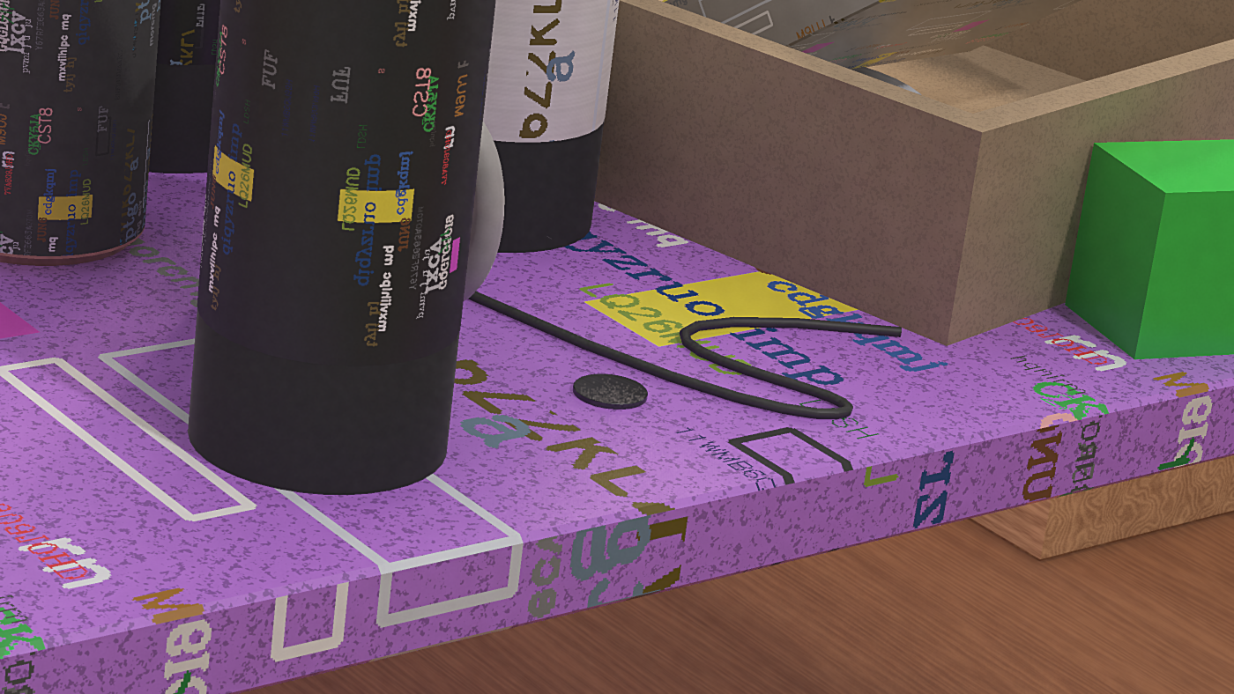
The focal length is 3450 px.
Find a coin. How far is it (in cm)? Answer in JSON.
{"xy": [610, 391], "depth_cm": 106.7}
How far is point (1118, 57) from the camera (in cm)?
141.5
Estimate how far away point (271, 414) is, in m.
0.971
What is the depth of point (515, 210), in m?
1.168
